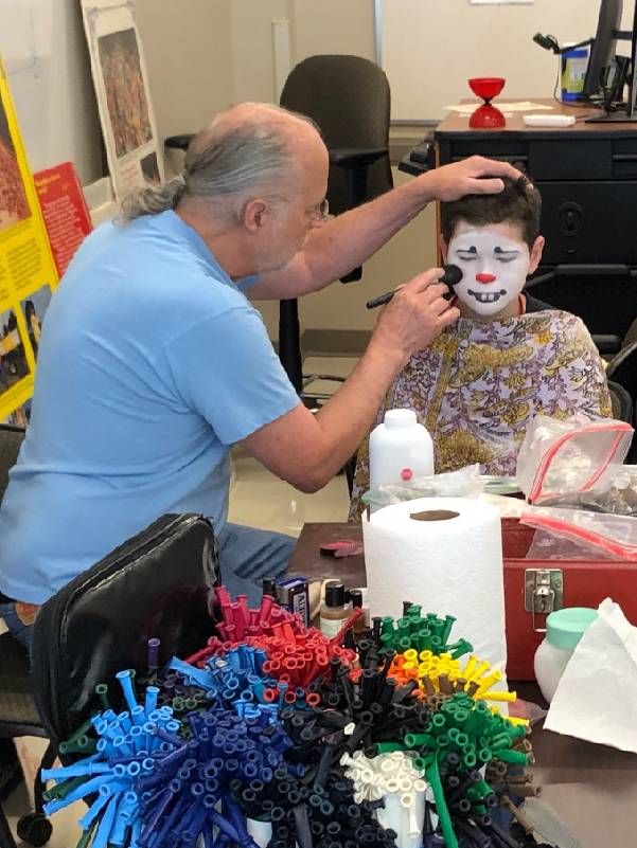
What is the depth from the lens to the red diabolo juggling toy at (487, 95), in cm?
319.1
